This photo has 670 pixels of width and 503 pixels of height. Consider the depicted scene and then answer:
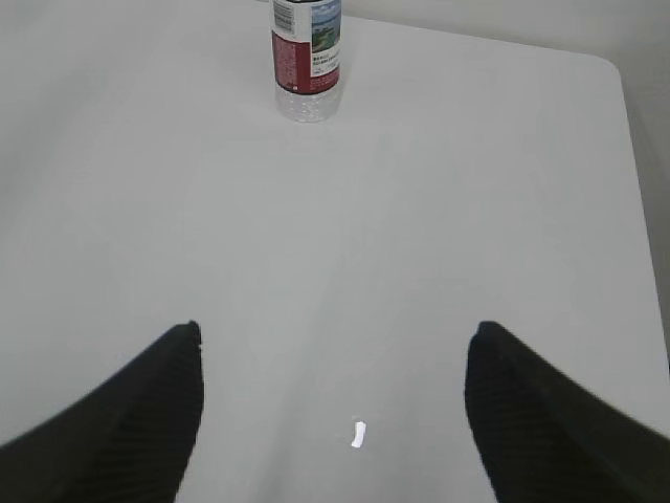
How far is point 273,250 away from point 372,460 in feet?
0.558

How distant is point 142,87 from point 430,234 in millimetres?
327

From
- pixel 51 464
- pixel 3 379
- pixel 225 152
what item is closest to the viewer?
pixel 51 464

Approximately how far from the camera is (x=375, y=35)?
1.979 feet

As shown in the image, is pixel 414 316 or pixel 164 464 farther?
pixel 414 316

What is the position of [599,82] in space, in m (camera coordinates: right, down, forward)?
(0.282, -0.162, 0.558)

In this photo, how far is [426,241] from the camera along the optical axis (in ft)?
1.369

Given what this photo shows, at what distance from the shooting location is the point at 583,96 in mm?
541

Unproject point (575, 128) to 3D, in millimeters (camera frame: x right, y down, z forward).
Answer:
(234, -103, 510)

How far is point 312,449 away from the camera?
0.317m

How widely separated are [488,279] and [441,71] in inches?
10.52

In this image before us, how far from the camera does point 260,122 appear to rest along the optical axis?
1.641ft

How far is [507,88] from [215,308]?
38.0 cm

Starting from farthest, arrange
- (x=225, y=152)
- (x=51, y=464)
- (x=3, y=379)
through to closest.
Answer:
(x=225, y=152) → (x=3, y=379) → (x=51, y=464)

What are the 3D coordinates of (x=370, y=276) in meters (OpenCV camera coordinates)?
(0.025, 0.034, 0.395)

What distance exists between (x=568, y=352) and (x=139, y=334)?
0.300 metres

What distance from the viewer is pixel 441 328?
1.214 ft

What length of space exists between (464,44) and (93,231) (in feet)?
1.451

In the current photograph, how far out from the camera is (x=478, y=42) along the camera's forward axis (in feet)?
1.969

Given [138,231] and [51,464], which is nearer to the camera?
[51,464]

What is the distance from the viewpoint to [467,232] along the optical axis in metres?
0.425

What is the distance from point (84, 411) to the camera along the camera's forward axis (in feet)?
0.269
